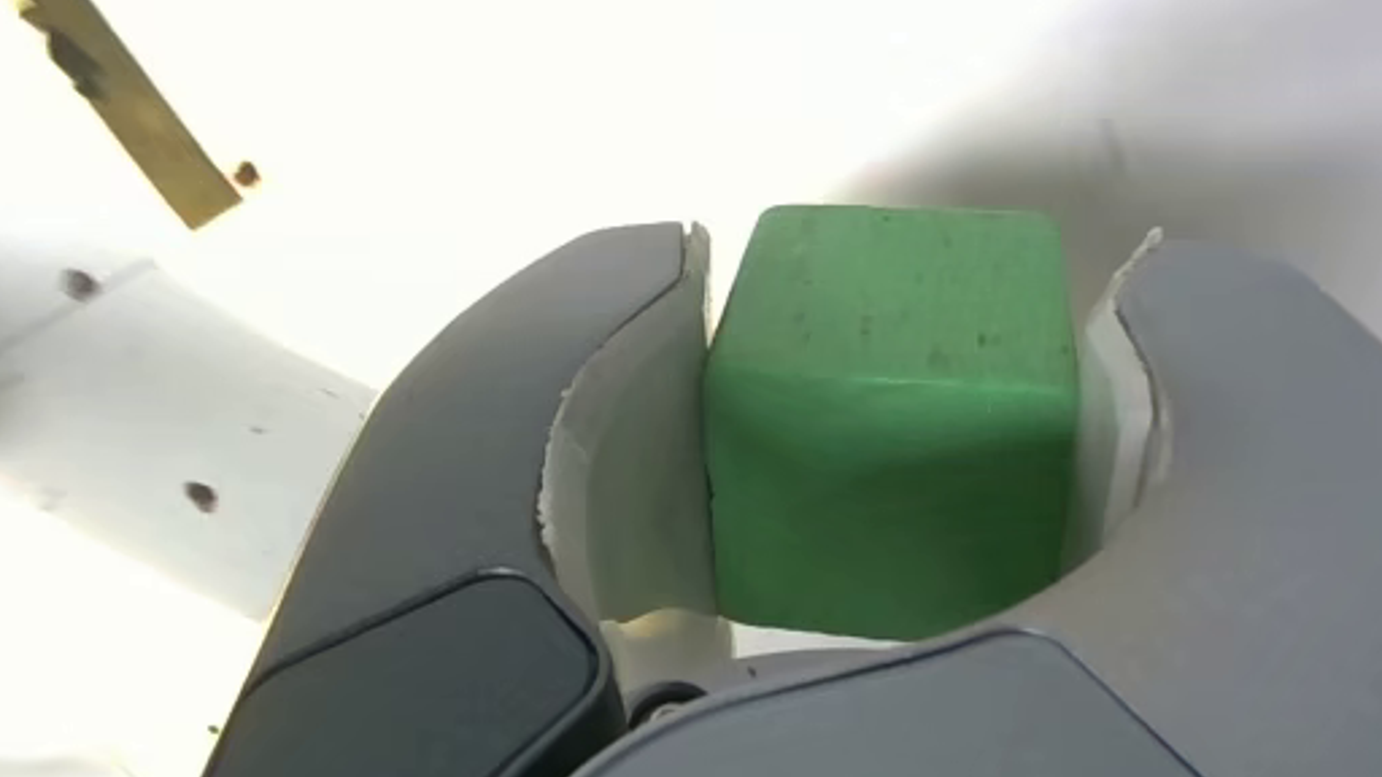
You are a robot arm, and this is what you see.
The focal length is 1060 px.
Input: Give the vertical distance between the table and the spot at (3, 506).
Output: About 0 millimeters
